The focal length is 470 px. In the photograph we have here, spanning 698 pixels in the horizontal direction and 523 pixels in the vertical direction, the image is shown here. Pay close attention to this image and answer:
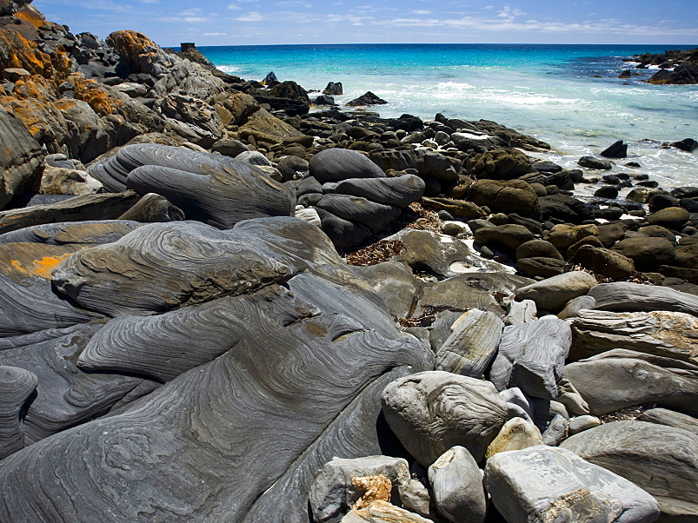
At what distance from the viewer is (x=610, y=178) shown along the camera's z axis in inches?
446

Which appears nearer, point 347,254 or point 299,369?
point 299,369

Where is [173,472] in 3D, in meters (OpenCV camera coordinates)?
(-0.79, 0.95, 2.11)

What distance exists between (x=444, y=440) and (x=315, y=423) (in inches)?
28.5

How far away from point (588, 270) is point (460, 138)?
357 inches

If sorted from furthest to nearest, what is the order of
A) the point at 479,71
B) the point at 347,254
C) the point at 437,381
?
the point at 479,71 > the point at 347,254 > the point at 437,381

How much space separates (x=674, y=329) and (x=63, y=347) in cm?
426

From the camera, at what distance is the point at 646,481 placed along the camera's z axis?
2498mm

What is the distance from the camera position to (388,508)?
6.90ft

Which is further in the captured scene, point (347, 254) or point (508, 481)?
point (347, 254)

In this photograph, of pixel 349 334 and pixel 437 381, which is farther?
pixel 349 334

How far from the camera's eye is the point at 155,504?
1987mm

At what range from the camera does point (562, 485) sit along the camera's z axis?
2.14m

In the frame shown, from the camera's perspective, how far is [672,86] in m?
36.4

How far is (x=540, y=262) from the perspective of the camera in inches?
243

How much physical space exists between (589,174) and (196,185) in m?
10.6

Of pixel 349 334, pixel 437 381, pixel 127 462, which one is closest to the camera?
pixel 127 462

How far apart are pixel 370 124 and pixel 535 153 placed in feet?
19.6

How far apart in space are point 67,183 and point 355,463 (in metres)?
4.35

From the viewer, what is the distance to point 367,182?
7367 mm

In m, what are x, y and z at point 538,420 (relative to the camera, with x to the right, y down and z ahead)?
(1.23, 1.03, 3.15)

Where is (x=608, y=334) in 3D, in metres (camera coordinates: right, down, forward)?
(2.06, 0.58, 3.86)

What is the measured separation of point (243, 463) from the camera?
234 centimetres
